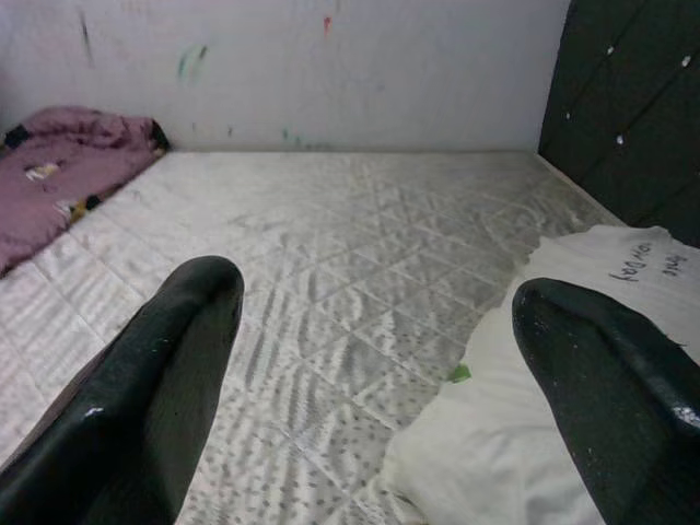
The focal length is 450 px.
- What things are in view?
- Mattress, purple bedding, white fabric item, dark headboard, wall, gripper fingers
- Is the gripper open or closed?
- It is open.
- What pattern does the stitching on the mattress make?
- The stitching makes a diamond-like grid across the pale mattress.
- Is the point at pixel (470, 448) farther from the camera than point (92, 269)? Yes or no?
- no
